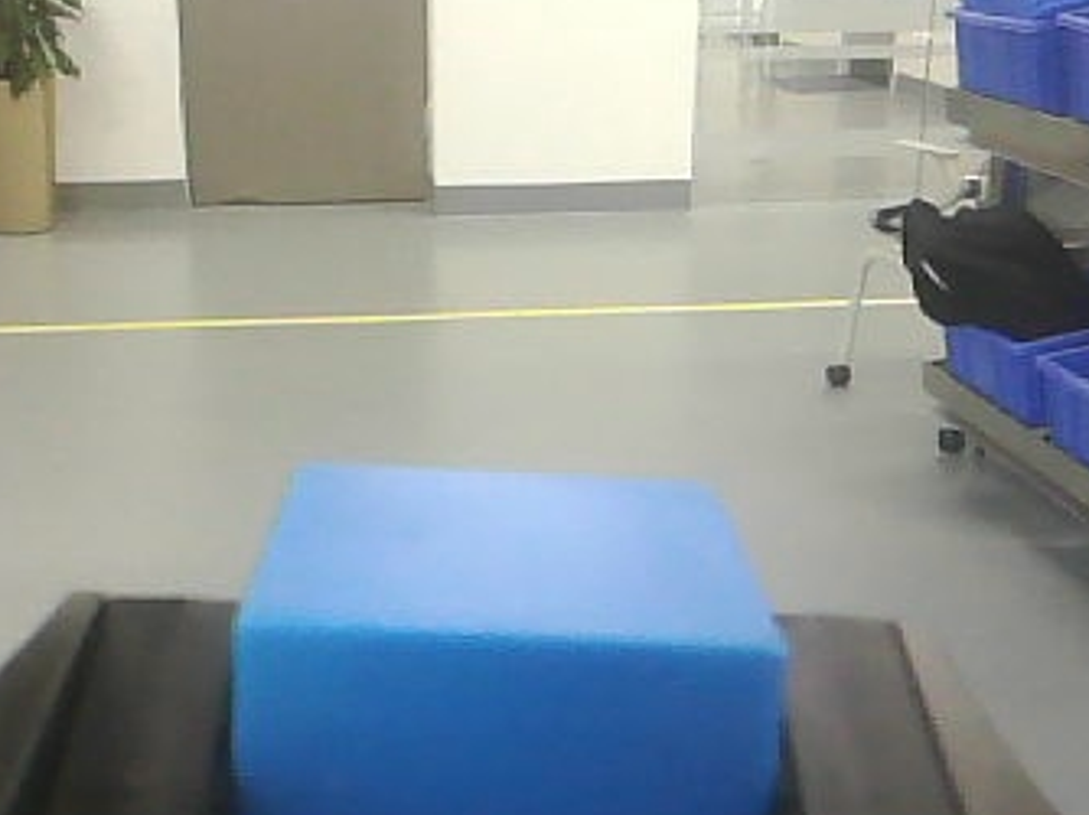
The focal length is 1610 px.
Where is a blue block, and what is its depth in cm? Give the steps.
Position in the image: (513, 676)
Endpoints: (239, 779), (770, 802)
Size in pixels = √((770 - 239)² + (802 - 779)²) = 531 px
True size ≈ 3.1 cm
Distance = focal length · true size / size in pixels = 1610 · 3.1 / 531 = 9.4 cm
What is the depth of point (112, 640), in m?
0.102
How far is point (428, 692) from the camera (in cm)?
9.3
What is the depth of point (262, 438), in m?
3.182
